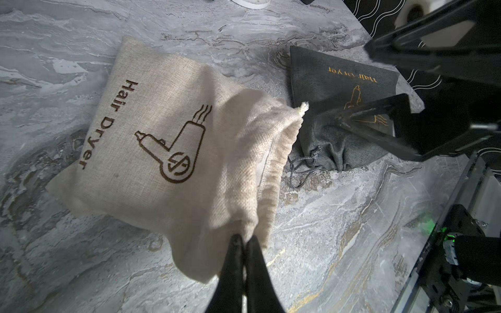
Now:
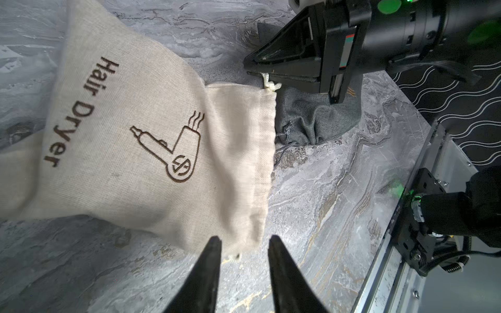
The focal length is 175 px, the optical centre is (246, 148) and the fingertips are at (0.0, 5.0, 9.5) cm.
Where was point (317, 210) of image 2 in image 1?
[339, 238]
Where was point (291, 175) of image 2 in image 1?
[314, 198]
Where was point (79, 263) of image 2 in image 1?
[118, 261]
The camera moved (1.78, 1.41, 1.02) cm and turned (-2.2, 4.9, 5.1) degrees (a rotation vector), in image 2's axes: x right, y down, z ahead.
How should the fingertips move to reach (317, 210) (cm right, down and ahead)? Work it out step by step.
Same point in image 1: (339, 238)
Lens distortion: small
With the camera's turn undone = (339, 238) rotated by (2.2, -4.9, -5.1) degrees = (326, 219)
Shift in x = 326 - 317 = 9 px, too small to triangulate
Estimated depth: about 26.1 cm
Right of the camera: about 10.5 cm
Down from the camera: about 8.8 cm
Offset = (right, down, depth) - fingertips = (10.5, 8.8, 26.1) - (0.0, 5.0, 9.5) = (10.5, 3.8, 16.6) cm
Would the fingertips close on that exact spot? no
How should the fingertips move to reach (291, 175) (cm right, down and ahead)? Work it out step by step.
Same point in image 1: (314, 198)
Lens distortion: small
With the camera's turn undone = (314, 198) rotated by (2.2, -4.9, -5.1) degrees = (300, 184)
Shift in x = 300 - 291 = 9 px, too small to triangulate
Estimated depth: about 26.5 cm
Right of the camera: about 6.7 cm
Down from the camera: about 3.9 cm
Offset = (right, down, depth) - fingertips = (6.7, 3.9, 26.5) - (0.0, 5.0, 9.5) = (6.7, -1.1, 17.0) cm
Would the fingertips close on that exact spot? no
